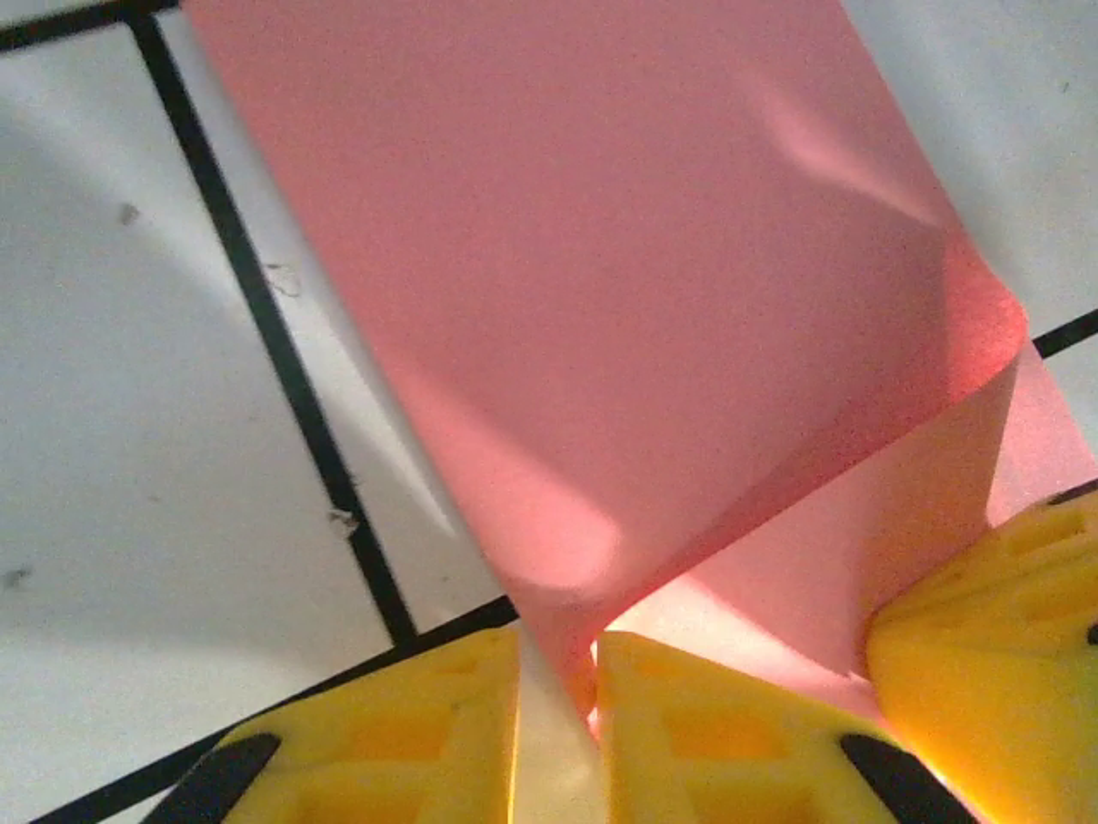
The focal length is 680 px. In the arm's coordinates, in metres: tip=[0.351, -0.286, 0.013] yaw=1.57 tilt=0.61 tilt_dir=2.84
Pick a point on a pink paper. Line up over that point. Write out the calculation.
Pink paper: pixel (642, 253)
Spot straight below the gripper: (549, 655)
Gap right in the picture ≈ 0.015 m
Gap up in the picture ≈ 0.060 m
Picture right, in the arm's axes = (cos(yaw), sin(yaw)) = (cos(1.57), sin(1.57)) = (0.001, 1.000)
Picture up, in the arm's axes = (-sin(yaw), cos(yaw)) = (-1.000, 0.001)
Move = gap right × picture right + gap up × picture up = 0.015 × (0.001, 1.000) + 0.060 × (-1.000, 0.001) = (-0.060, 0.015) m
Target = tip + move = (0.351, -0.286) + (-0.060, 0.015) = (0.291, -0.271) m
Distance to move = √((-0.060)² + 0.015²) = 0.062 m
Lined up before moving (within 0.02 m)? 0.062 ≥ 0.02, so no
